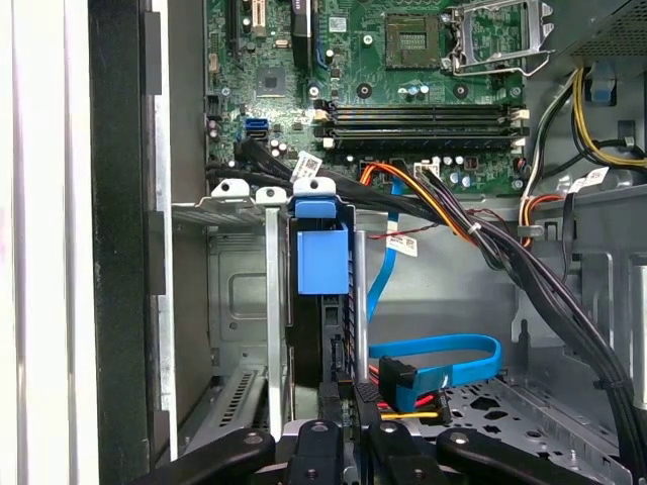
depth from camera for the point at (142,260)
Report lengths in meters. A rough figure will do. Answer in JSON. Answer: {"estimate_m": 0.15}
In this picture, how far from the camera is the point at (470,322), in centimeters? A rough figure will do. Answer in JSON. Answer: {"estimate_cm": 33}
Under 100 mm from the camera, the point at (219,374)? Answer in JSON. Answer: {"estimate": false}
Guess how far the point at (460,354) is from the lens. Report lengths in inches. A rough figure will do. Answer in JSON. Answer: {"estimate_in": 13}
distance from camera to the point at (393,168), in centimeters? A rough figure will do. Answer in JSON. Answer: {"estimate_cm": 27}
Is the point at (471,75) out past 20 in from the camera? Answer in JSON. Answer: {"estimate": false}
